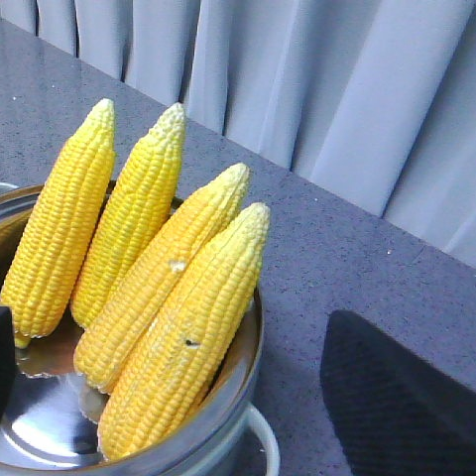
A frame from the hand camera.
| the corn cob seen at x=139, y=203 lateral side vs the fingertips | Left. |
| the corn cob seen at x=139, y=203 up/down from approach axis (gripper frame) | 0.040 meters down. |
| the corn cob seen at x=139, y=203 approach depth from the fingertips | 0.224 meters. |
